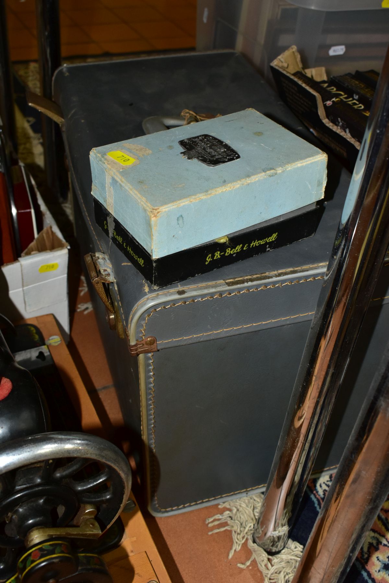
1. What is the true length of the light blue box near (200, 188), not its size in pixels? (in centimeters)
21.4 cm.
